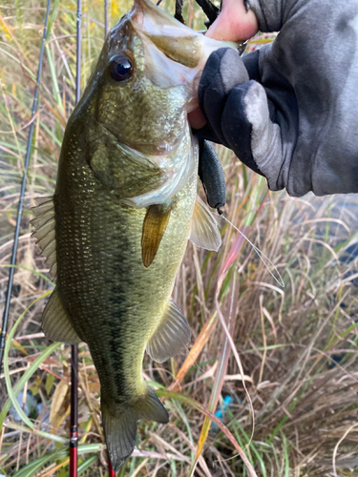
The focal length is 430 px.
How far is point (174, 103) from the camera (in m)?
0.225
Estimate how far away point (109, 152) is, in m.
0.234
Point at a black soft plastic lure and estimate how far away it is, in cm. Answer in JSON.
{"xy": [211, 175], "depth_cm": 24.9}
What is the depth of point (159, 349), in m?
0.301
